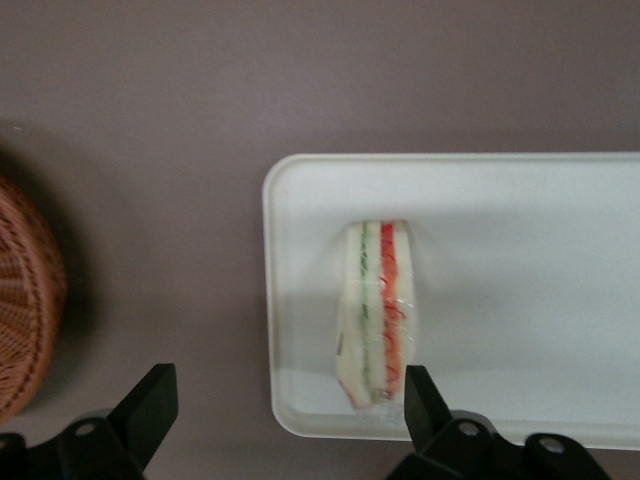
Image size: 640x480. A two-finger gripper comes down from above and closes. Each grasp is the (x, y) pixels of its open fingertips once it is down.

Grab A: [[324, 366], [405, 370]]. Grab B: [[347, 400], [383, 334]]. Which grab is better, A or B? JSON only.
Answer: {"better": "A", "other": "slips"}

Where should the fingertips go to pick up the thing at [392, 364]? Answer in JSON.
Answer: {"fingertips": [[321, 336], [434, 320]]}

